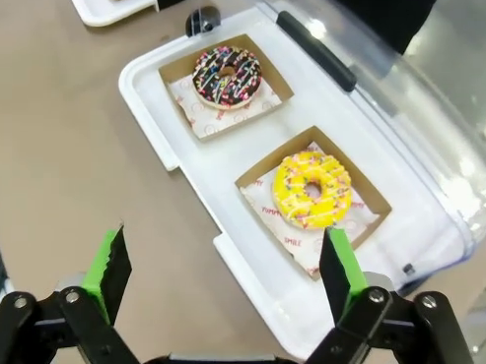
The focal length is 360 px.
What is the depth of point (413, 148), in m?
0.249
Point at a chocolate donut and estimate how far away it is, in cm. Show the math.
Pixel: (227, 74)
Opposite edges: (192, 77), (260, 77)
Apparent size = 260 - 192 = 68 px
Real size: about 9.0 cm
Distance = focal length * real size / apparent size = 360 * 9.0 / 68 = 47.6 cm
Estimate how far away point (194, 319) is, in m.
0.361
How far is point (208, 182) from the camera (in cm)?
42.9
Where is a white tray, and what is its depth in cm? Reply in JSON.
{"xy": [292, 303], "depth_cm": 35.9}
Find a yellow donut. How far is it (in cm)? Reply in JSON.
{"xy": [303, 169], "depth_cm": 40.1}
